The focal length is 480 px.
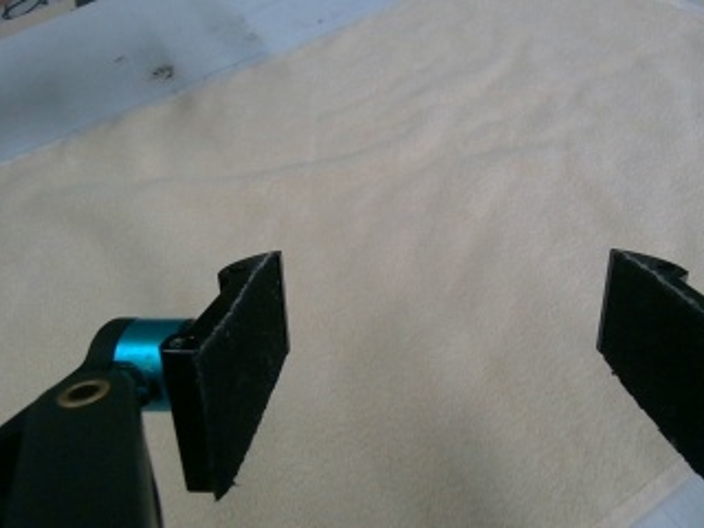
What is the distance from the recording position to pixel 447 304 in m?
0.20

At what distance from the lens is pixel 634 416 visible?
0.16 meters

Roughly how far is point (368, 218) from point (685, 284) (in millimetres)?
173

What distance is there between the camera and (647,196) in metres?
0.22

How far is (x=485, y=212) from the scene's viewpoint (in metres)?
0.23

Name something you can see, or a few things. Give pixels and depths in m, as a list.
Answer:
- towel [445, 155]: 0.259 m

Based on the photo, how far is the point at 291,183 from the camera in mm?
268

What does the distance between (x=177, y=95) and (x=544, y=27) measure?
0.853 ft

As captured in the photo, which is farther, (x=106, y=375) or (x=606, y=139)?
(x=606, y=139)

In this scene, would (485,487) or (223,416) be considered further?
(485,487)

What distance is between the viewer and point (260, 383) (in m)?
0.09

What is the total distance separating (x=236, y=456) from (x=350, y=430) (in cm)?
11.1

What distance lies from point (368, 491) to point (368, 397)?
0.113 feet

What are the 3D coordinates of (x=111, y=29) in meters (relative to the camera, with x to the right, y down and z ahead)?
(-0.208, -0.204, 0.432)

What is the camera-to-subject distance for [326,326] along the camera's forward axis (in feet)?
0.69

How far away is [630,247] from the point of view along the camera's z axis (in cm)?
20.3

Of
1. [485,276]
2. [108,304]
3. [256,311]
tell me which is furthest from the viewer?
[108,304]

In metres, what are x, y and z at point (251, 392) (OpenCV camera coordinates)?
(-0.017, 0.022, 0.084)
